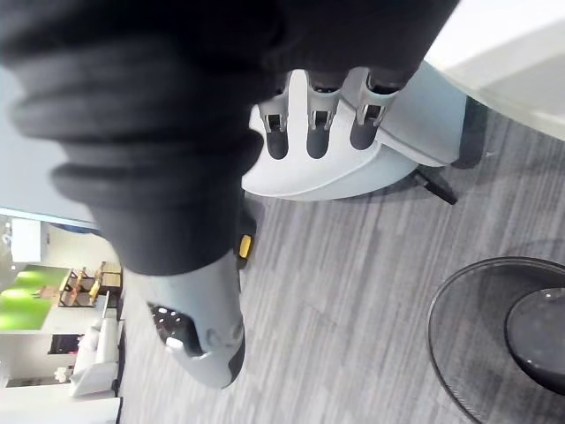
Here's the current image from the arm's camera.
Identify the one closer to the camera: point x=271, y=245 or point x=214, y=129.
Point x=214, y=129.
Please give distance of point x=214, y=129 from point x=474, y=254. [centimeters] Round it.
Approx. 67 cm.
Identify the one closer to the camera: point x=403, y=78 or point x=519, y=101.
Point x=403, y=78.
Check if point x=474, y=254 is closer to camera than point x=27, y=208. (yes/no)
Yes.
